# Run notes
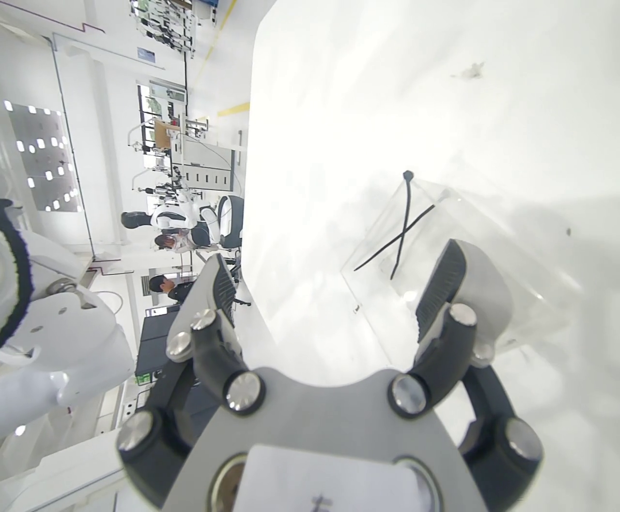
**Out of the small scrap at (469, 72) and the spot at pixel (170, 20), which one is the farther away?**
the spot at pixel (170, 20)

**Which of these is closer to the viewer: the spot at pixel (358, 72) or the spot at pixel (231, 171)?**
the spot at pixel (358, 72)

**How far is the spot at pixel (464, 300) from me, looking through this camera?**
80 mm

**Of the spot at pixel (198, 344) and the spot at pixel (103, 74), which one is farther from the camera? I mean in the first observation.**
the spot at pixel (103, 74)

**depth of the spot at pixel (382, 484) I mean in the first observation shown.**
41 mm

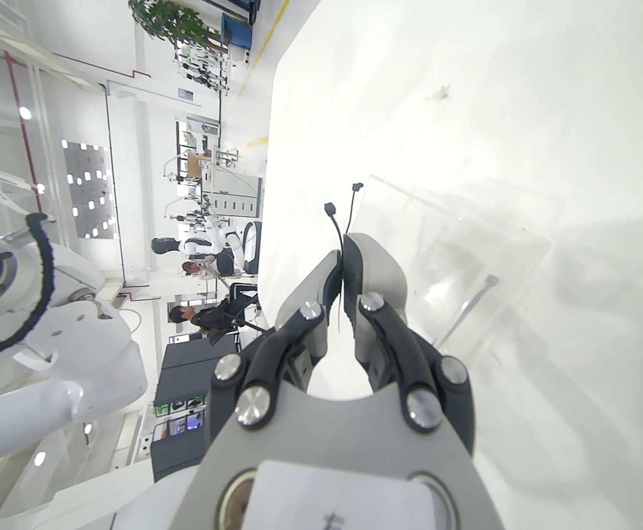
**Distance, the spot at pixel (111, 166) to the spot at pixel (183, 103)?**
2080 mm

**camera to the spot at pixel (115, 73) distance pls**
4425 mm

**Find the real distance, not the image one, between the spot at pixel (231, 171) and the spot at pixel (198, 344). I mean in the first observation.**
3492 mm

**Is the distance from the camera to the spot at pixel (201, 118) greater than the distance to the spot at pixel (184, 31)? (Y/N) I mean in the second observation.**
Y

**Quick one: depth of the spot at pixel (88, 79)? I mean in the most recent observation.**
4296 mm

